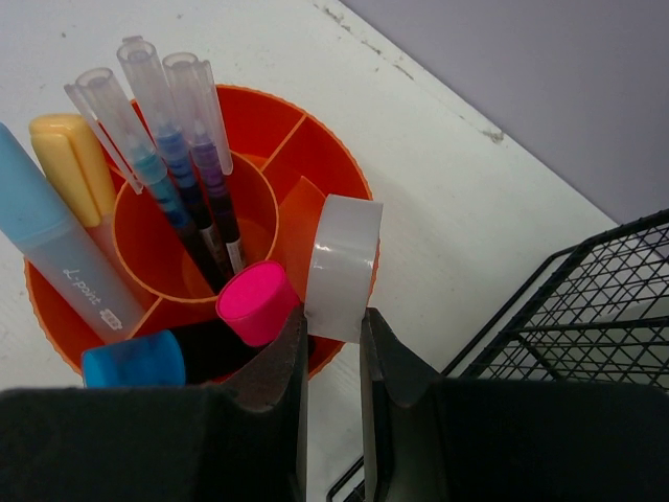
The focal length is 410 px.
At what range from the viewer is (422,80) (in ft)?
1.03

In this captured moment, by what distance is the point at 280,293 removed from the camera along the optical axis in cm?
13.6

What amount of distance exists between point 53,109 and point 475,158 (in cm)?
29.8

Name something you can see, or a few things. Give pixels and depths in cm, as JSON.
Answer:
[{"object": "tape roll", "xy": [343, 267], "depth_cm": 12.6}]

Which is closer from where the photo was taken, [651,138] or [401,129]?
[651,138]

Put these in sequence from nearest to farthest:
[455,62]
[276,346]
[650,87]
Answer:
1. [276,346]
2. [650,87]
3. [455,62]

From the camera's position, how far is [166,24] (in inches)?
11.81

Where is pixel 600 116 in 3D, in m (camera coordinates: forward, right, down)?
(0.253, 0.162, -0.085)

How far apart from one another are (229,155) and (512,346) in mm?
187

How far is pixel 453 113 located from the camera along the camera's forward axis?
1.023 ft

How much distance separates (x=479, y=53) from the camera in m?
0.28

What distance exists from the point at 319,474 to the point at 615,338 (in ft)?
0.59

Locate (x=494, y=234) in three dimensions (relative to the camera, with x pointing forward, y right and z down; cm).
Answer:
(29.5, 11.1, -1.4)

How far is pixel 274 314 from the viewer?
13.8 cm

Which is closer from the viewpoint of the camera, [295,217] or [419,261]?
[295,217]

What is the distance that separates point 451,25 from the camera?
0.904 feet

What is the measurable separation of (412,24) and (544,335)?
23.0cm

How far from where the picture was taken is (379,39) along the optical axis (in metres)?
0.32
